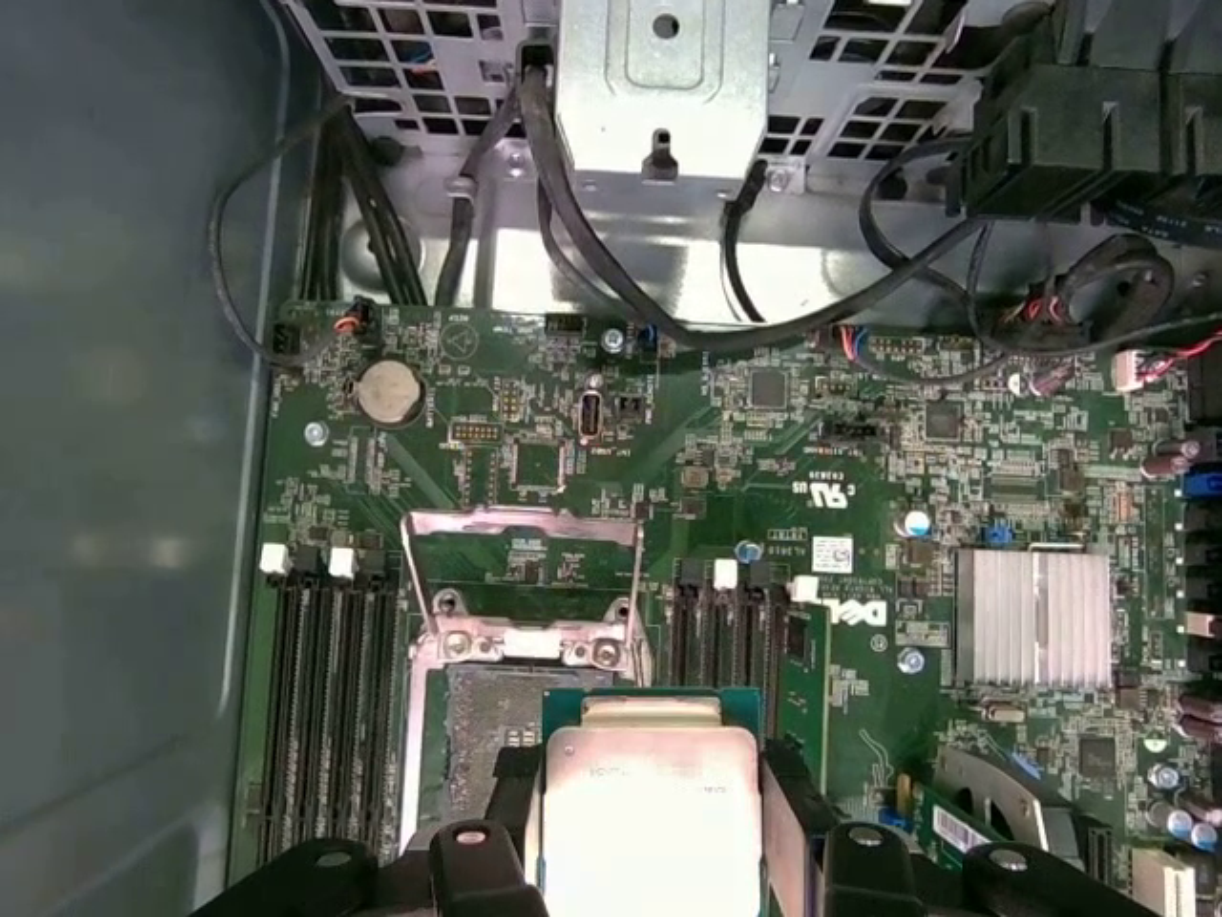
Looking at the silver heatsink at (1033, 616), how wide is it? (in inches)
Approximately 1.8 in.
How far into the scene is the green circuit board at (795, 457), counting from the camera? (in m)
Approximately 0.247 m.
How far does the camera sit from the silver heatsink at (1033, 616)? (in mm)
Approximately 232 mm.
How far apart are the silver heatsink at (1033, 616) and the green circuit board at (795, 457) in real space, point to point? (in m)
Approximately 0.087 m.
